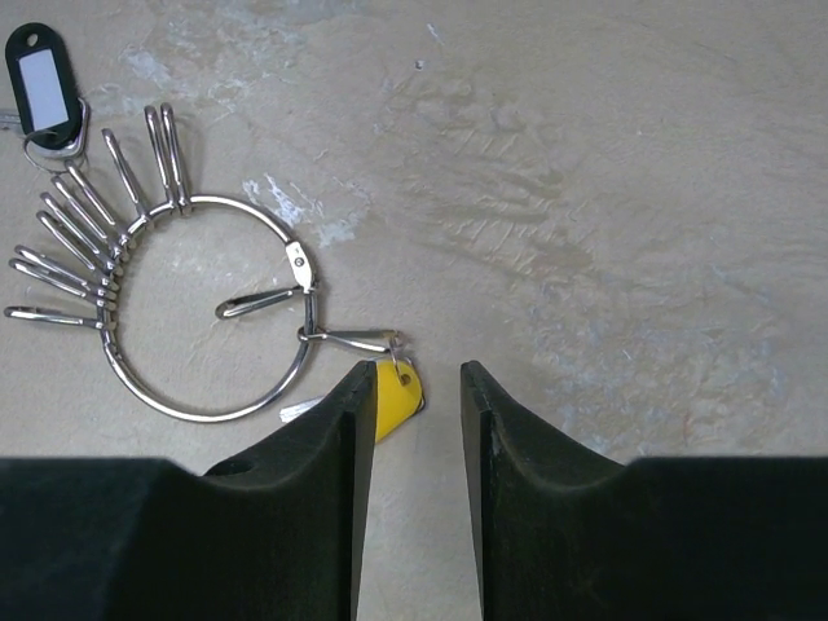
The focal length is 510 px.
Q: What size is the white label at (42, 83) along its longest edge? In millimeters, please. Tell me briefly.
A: Measured end to end, the white label at (42, 83) is approximately 29 millimeters.
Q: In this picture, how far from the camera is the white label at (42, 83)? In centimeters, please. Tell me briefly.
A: Measured from the camera, the white label at (42, 83) is 19.0 centimeters away.
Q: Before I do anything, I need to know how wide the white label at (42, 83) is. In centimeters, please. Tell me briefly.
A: Width-wise, the white label at (42, 83) comes in at 1.3 centimeters.
